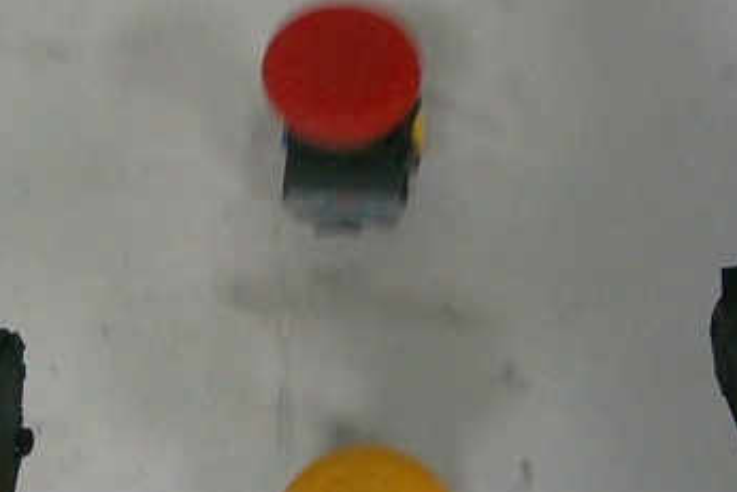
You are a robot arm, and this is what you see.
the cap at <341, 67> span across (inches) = 1.5
